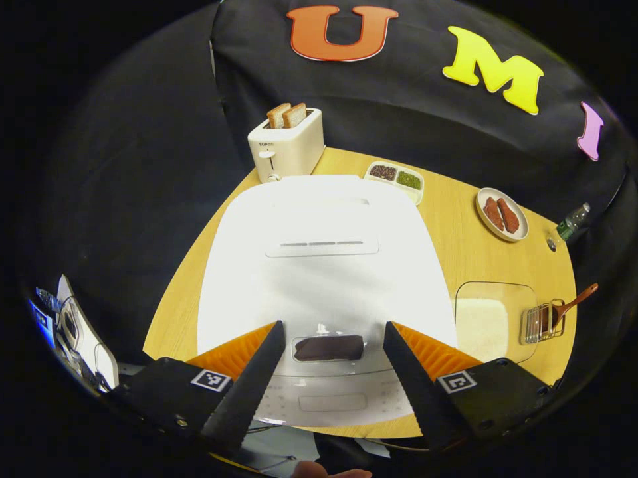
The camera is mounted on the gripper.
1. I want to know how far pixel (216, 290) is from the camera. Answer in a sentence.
It's about 17.6 centimetres away.
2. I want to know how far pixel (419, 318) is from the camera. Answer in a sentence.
It's about 15.4 centimetres away.
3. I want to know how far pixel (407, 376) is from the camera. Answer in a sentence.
It's about 8.7 centimetres away.
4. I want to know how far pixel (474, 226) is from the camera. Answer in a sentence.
It's about 42.4 centimetres away.
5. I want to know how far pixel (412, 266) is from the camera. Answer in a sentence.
It's about 18.5 centimetres away.
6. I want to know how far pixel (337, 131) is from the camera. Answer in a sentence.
It's about 60.2 centimetres away.
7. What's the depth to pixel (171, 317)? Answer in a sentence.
I'd say 33.4 centimetres.
